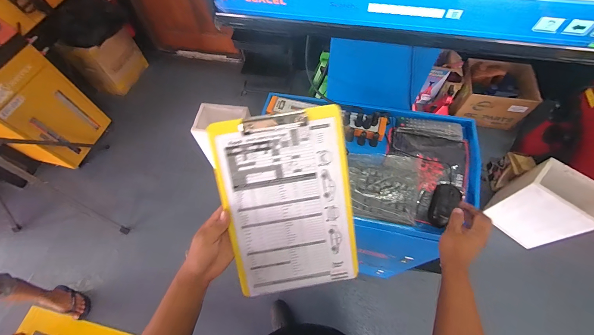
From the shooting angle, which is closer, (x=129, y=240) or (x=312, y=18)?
(x=312, y=18)

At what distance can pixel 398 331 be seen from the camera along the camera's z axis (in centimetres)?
128.6

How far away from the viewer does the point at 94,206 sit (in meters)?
1.742

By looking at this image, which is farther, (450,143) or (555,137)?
(555,137)

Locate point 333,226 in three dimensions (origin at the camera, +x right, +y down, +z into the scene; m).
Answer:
(0.070, 0.113, 0.490)

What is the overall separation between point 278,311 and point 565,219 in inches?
56.02

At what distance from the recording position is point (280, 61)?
199.6 centimetres

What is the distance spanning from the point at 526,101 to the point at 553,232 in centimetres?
83.3

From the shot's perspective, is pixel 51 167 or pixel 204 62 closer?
pixel 51 167

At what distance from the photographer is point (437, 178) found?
67.7 centimetres

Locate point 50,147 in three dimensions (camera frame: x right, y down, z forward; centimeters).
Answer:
(-156.7, -12.5, 163.0)

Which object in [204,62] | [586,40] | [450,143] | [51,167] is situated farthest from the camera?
[204,62]

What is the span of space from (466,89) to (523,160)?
58.6 centimetres

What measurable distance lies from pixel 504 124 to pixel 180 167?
7.425 feet

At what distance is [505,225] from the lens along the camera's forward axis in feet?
4.771

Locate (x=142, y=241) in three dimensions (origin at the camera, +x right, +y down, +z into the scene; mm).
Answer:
(-982, 470, 1627)

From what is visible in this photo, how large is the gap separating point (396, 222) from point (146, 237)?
160.1 centimetres

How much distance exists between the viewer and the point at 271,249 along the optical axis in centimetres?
49.5

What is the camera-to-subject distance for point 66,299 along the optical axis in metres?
1.437

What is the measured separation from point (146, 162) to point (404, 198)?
1856 mm

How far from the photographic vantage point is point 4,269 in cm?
152.3

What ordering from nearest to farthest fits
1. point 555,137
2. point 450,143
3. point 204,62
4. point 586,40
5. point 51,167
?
point 586,40 → point 450,143 → point 555,137 → point 51,167 → point 204,62

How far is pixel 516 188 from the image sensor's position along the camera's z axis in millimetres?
1439
